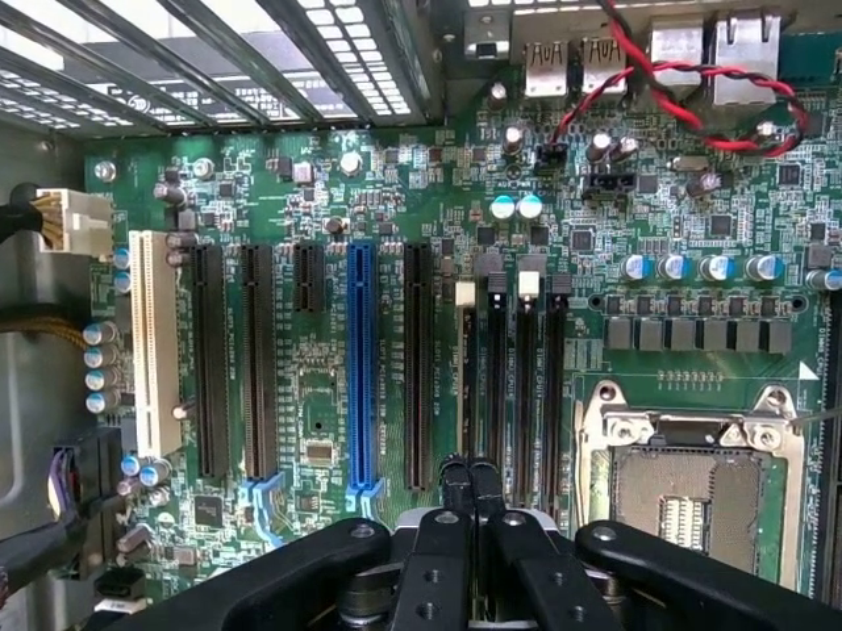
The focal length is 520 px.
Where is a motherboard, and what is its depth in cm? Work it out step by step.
Pixel: (346, 308)
Edge pixels: (115, 339), (828, 330)
Span in the image = sqrt((828 - 115)^2 + (339 - 330)^2) = 713 px
Actual span ≈ 26.4 cm
Distance = focal length * actual span / span in the image = 520 * 26.4 / 713 = 19.3 cm
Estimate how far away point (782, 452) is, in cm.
17.7
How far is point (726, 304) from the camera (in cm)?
17.7
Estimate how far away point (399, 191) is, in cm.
19.0
